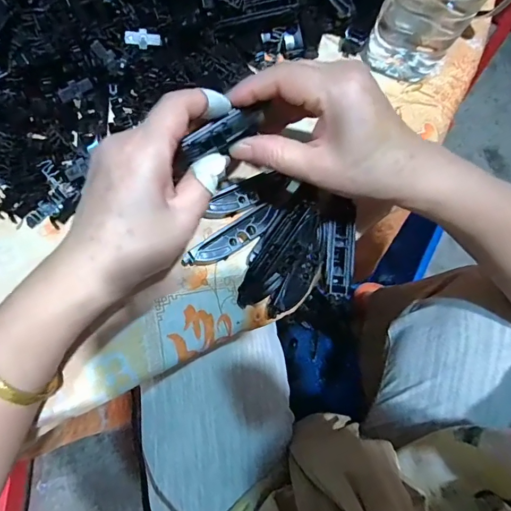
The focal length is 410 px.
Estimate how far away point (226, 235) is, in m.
0.29
